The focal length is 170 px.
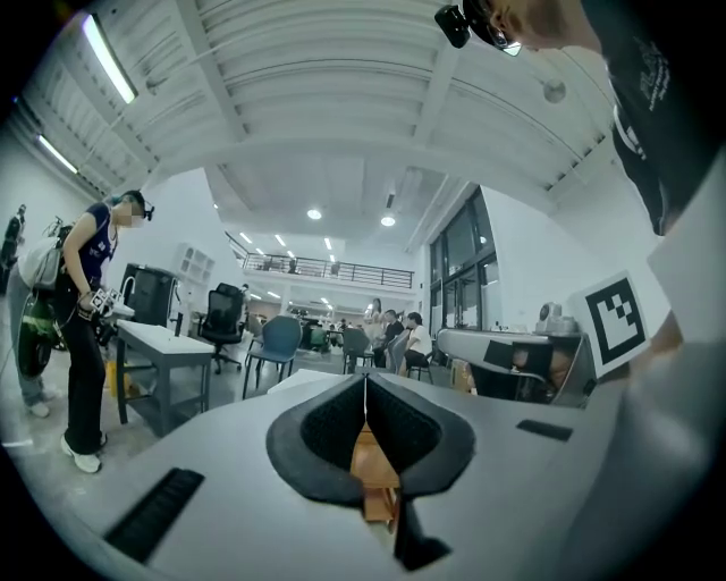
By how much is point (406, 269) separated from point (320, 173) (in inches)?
177.93

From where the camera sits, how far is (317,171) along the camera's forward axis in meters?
3.54

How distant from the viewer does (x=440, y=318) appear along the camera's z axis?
189.72 inches

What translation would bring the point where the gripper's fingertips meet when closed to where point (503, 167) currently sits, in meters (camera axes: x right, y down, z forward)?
(1.464, -1.341, 1.180)

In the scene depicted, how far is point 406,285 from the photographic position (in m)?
6.49

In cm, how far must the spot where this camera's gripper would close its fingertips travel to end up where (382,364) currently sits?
274.3

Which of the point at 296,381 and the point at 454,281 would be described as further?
the point at 454,281

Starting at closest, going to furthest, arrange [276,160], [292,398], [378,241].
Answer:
[292,398] < [276,160] < [378,241]

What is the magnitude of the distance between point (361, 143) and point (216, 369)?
9.233 ft

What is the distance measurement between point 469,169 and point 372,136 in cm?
98.7

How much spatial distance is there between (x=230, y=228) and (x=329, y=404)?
671.9cm

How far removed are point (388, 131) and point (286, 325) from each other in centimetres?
218.6

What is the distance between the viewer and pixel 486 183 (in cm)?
144.3

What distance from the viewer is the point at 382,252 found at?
260.03 inches

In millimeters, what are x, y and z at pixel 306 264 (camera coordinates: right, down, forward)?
(-2148, -899, 6257)

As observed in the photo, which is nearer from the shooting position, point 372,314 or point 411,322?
point 411,322

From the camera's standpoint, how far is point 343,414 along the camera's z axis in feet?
0.25

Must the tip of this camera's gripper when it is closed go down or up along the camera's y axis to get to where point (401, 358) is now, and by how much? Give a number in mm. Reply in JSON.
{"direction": "down", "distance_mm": 482}

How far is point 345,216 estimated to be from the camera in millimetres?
5104

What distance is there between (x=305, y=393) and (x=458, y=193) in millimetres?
5126

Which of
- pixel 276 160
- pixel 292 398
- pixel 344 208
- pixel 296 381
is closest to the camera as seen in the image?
pixel 292 398

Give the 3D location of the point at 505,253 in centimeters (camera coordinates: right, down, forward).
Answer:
(237.7, -59.2, 238.3)

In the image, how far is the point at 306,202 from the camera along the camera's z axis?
4531 mm

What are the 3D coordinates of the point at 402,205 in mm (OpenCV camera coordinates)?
(1150, -2496, 4811)

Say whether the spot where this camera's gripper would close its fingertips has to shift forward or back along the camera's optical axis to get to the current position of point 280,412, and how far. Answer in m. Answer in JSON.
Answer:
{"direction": "back", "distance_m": 0.053}

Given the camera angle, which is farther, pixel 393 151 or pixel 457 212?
pixel 457 212

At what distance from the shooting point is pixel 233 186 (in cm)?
360.8
